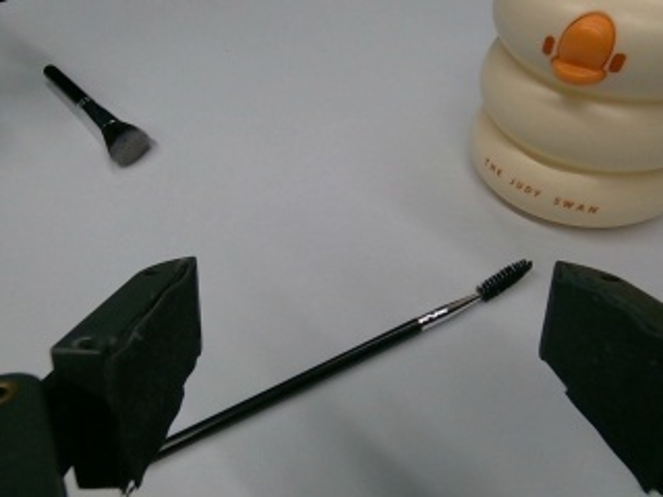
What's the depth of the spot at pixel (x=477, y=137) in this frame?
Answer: I'd estimate 21.9 cm.
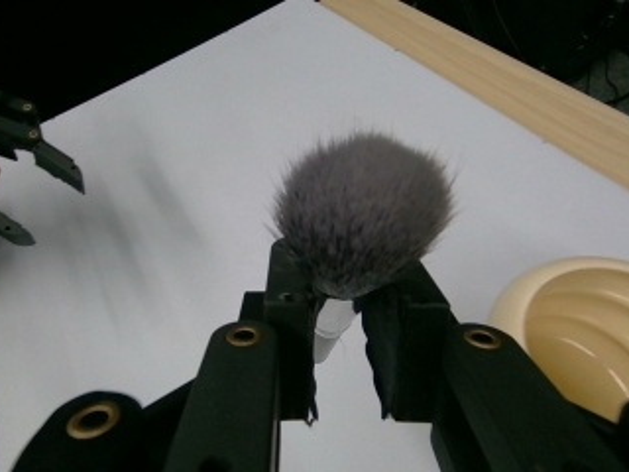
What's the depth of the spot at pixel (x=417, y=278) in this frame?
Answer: I'd estimate 8.2 cm.
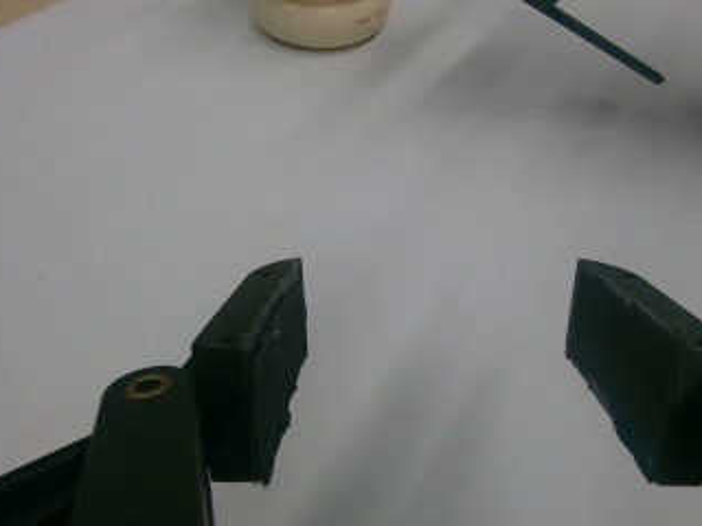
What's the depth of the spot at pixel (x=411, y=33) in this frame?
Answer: I'd estimate 35.3 cm.
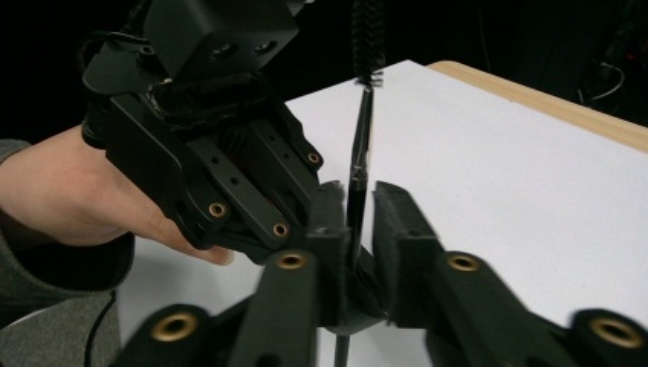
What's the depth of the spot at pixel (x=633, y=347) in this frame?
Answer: I'd estimate 4.9 cm.
